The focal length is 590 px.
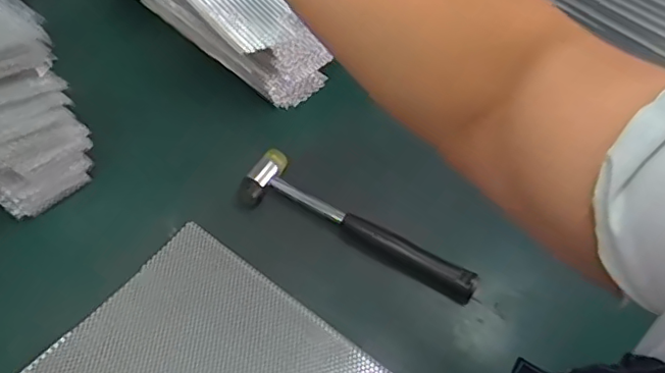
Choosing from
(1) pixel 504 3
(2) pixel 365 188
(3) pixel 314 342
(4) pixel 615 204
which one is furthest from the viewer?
(2) pixel 365 188

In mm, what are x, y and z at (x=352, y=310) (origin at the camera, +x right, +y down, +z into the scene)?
(19, 120, 568)

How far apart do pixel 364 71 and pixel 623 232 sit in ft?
0.553

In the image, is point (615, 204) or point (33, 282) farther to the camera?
point (33, 282)

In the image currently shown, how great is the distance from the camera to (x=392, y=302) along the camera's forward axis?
559mm

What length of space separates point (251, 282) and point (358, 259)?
0.347ft

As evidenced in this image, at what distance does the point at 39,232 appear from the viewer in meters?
0.537

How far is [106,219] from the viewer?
56.0cm

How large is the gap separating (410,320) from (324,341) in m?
0.110

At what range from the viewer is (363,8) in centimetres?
32.9

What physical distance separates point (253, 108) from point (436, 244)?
0.238 metres

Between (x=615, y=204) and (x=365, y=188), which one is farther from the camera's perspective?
(x=365, y=188)

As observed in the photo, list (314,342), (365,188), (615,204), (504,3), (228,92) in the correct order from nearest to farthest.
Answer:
1. (615,204)
2. (504,3)
3. (314,342)
4. (365,188)
5. (228,92)

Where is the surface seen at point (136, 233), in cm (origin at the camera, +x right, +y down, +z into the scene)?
(-18.9, 4.6, 56.4)

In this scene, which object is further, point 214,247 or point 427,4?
point 214,247

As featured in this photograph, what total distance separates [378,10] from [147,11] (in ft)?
1.607

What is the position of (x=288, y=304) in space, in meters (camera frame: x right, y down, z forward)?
(-0.038, 0.101, 0.503)

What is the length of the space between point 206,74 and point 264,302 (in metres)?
0.288

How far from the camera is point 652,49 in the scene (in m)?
0.659

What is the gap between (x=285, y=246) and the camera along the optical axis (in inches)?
22.43

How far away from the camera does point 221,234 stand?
1.884ft

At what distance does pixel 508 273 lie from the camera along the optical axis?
52.6cm

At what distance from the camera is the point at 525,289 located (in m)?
0.520
